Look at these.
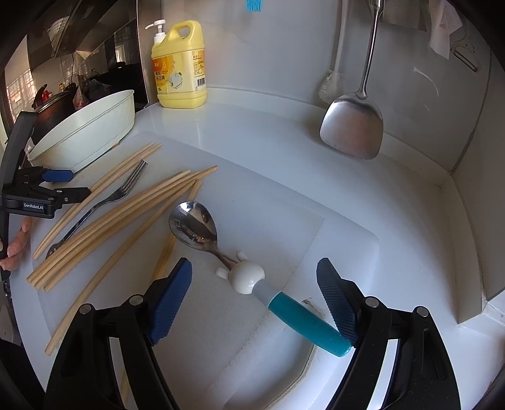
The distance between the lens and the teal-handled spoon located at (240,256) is 5.5 inches.
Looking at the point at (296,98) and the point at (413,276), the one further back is the point at (296,98).
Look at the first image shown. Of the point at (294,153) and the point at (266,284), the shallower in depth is the point at (266,284).
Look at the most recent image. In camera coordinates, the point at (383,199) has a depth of 8.0 inches.
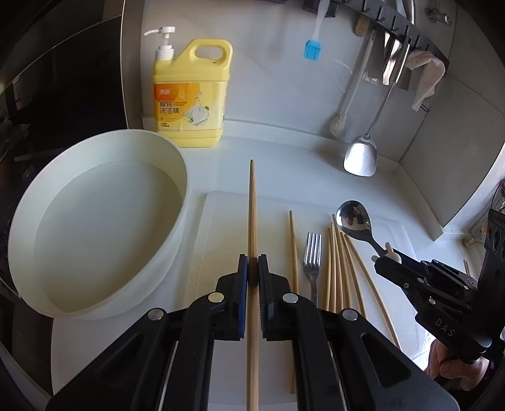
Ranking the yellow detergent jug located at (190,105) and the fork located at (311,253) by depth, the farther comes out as the yellow detergent jug.
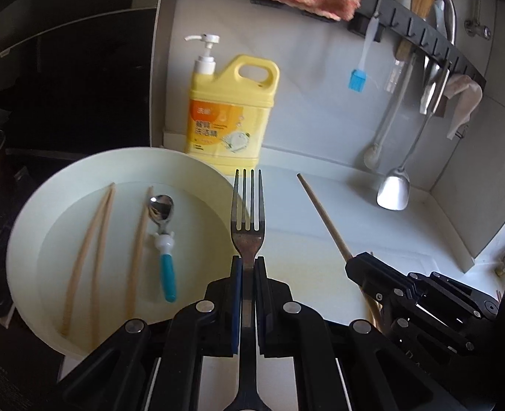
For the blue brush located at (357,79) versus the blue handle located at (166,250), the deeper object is the blue brush.
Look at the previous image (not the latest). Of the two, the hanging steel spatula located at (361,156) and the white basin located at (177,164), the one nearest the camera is the white basin.
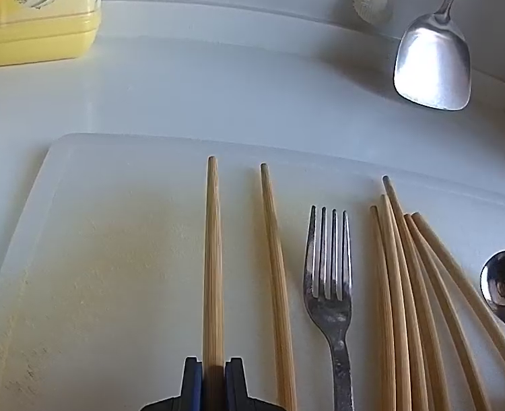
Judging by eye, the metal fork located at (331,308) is 6.8 inches from the camera.
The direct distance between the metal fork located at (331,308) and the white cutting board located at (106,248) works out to 4.0 inches.
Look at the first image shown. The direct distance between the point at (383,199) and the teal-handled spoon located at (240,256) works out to 7.6 inches.
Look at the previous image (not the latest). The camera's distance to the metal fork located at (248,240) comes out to 5.6 inches.
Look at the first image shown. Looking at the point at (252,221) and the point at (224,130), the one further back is the point at (224,130).
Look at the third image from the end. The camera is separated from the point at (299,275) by 8.6 inches.
